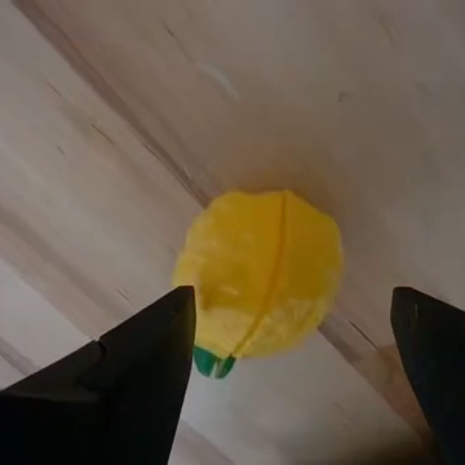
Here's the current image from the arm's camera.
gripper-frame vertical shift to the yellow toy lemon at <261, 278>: Up: 0.01 m
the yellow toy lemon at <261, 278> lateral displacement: Left: 0.01 m
